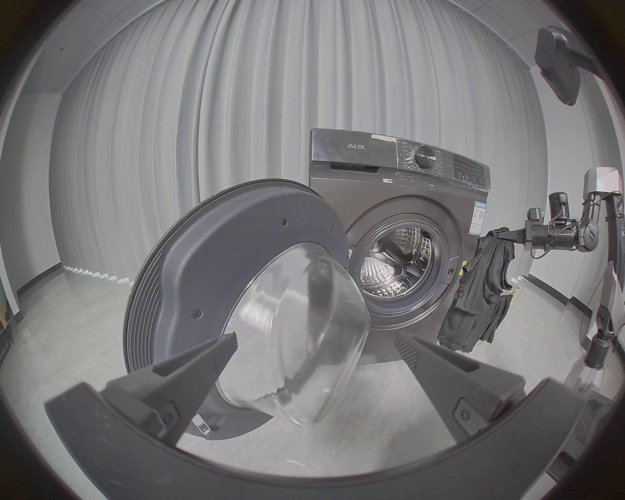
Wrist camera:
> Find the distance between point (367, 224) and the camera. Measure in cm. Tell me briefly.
44.1cm from the camera.
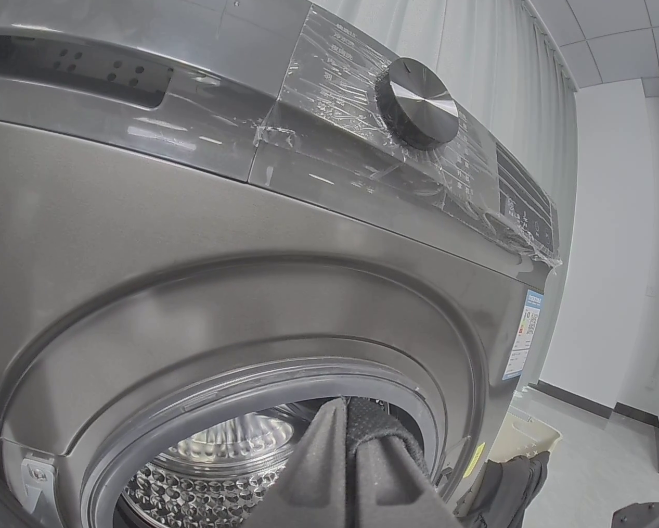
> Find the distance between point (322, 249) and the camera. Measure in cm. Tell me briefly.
14.2cm from the camera.
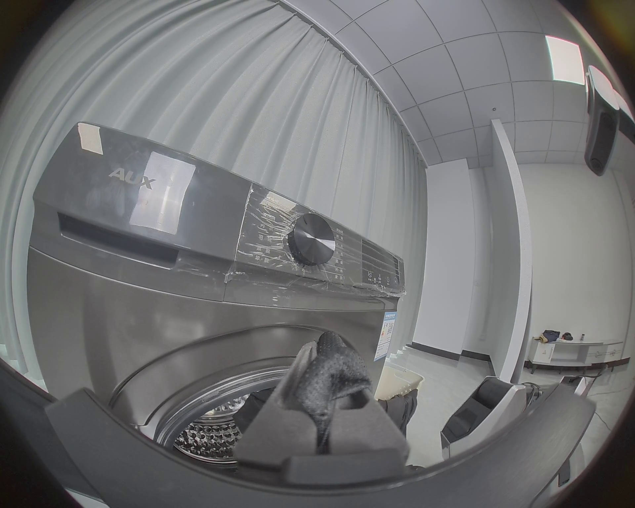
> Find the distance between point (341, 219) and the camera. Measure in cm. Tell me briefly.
104.6cm from the camera.
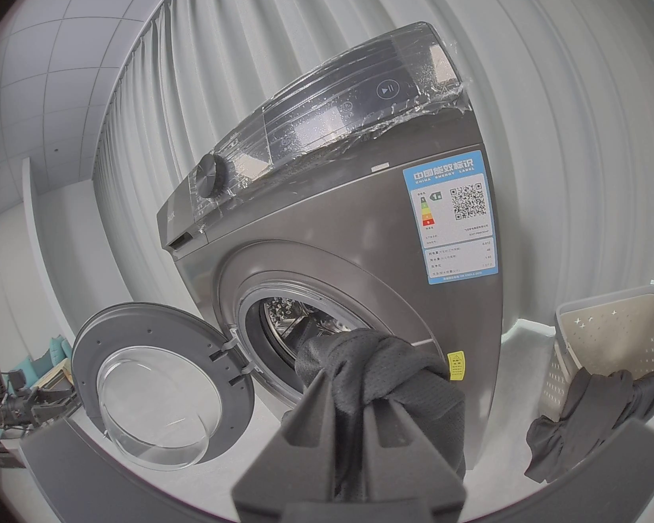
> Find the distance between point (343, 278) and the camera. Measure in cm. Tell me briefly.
23.7cm from the camera.
